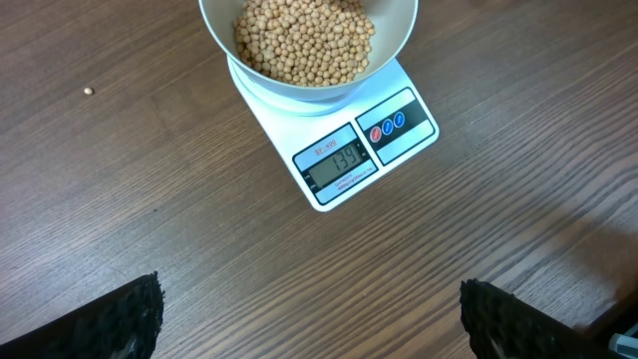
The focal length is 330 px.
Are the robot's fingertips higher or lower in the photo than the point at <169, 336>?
higher
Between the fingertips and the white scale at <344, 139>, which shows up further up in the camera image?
the white scale at <344, 139>
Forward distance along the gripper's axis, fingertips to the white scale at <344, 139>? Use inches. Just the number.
9
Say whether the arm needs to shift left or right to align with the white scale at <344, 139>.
right
